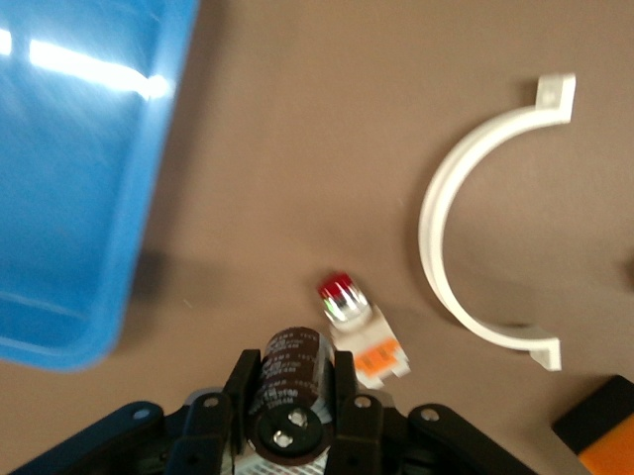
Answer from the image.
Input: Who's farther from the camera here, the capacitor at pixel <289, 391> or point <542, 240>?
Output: point <542, 240>
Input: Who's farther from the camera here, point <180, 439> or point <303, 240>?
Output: point <303, 240>
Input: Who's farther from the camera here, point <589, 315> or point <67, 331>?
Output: point <589, 315>
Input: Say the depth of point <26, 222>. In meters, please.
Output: 0.240
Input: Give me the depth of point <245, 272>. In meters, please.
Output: 0.259
